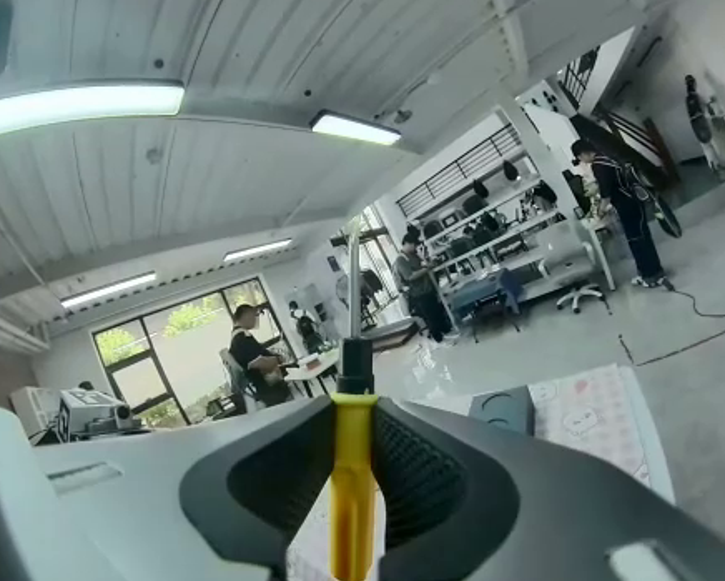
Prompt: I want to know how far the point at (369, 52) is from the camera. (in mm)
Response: ~1531 millimetres

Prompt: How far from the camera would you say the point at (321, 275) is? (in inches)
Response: ~236.3 inches

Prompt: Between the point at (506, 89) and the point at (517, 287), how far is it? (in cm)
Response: ~260.7 centimetres

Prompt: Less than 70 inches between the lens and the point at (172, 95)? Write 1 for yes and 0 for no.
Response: 1

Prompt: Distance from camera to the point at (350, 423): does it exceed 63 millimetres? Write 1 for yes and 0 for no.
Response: 1

